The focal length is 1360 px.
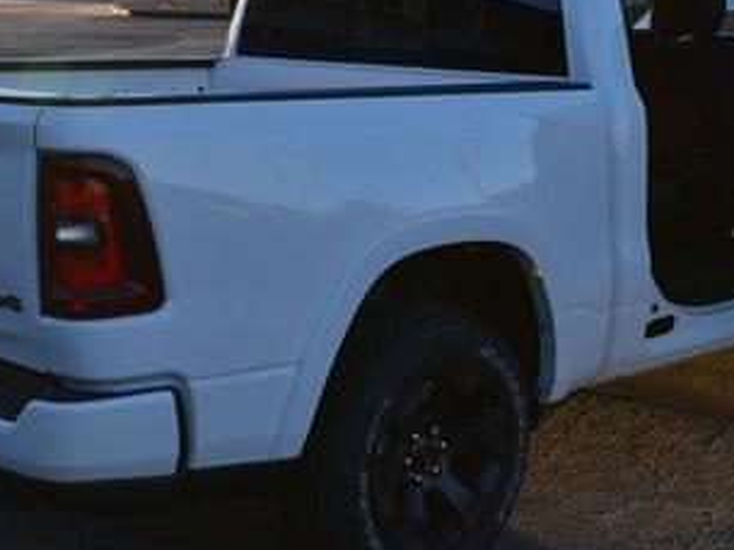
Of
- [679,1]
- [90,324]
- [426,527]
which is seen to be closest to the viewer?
[90,324]

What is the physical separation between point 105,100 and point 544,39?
69.1 inches

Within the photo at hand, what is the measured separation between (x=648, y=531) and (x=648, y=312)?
2.30ft

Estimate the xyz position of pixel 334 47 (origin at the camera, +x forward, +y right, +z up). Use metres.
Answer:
(5.09, -0.12, 0.86)

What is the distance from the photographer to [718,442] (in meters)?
5.06

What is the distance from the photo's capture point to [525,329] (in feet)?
13.7

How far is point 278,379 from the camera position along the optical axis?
3.30 meters

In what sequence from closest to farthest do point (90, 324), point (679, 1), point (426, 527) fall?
1. point (90, 324)
2. point (426, 527)
3. point (679, 1)

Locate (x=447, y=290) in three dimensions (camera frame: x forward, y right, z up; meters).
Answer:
(4.06, 0.24, -0.05)

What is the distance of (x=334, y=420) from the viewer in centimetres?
351

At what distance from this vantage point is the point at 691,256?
5.17m

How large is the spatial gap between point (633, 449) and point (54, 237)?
105 inches

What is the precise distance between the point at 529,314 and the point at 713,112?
5.61 ft

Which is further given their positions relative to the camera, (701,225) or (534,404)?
(701,225)

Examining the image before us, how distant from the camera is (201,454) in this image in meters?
3.20

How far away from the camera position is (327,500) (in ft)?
11.6

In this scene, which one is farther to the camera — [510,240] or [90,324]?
[510,240]

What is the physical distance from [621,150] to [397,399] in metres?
1.13

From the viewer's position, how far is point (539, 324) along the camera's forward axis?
4110 mm

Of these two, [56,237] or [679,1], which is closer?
[56,237]

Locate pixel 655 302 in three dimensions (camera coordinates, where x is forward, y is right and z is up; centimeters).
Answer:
(445, 95, -9)

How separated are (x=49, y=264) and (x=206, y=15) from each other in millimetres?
31103

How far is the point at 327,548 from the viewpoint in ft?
11.9
